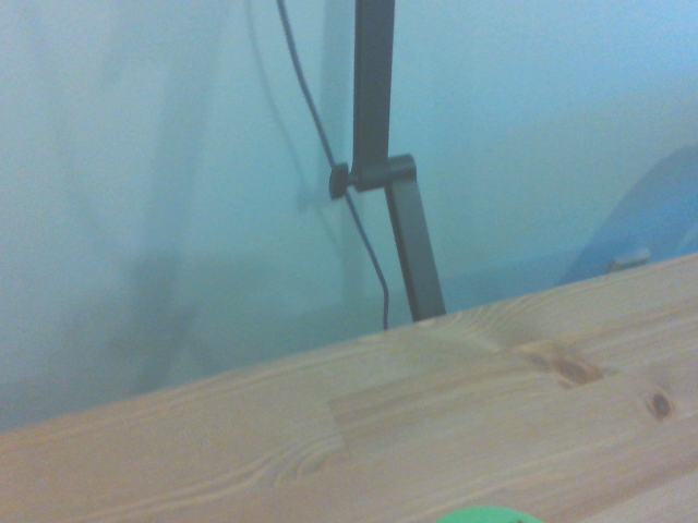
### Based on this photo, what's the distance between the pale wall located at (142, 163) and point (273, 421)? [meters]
Approximately 0.400 meters

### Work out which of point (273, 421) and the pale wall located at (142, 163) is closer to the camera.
Point (273, 421)

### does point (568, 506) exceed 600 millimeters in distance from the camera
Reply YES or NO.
NO

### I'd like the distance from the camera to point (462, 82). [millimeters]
Approximately 802 millimeters

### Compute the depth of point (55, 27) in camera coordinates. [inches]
Approximately 24.0 inches

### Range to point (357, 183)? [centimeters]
Approximately 60.4 centimeters

